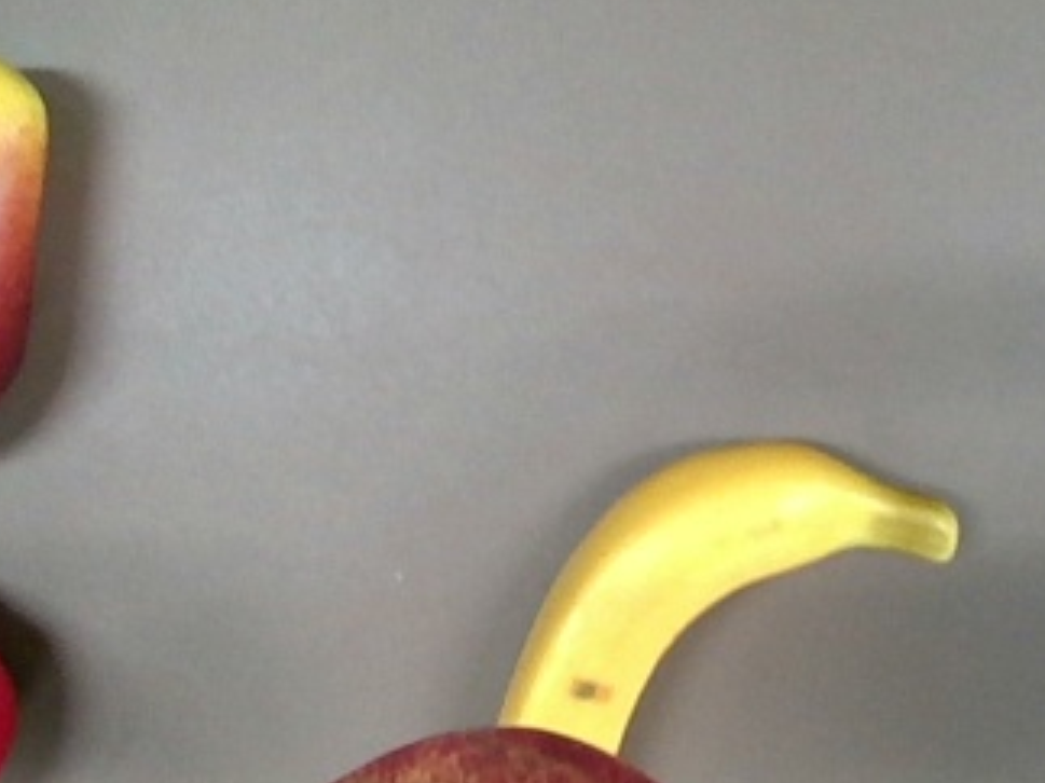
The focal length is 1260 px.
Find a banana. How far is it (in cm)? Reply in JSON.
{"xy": [745, 512], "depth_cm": 33.7}
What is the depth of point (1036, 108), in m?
0.349
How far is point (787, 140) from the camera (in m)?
0.356
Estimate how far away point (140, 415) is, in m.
0.380
